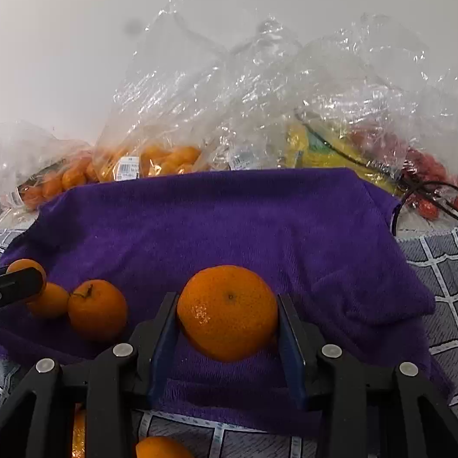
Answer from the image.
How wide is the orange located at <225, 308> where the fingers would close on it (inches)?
1.6 inches
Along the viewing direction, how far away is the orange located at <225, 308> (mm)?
98 millimeters
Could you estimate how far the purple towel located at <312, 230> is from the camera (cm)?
22.6 centimeters
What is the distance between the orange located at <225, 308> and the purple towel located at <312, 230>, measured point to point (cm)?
15.1 centimeters
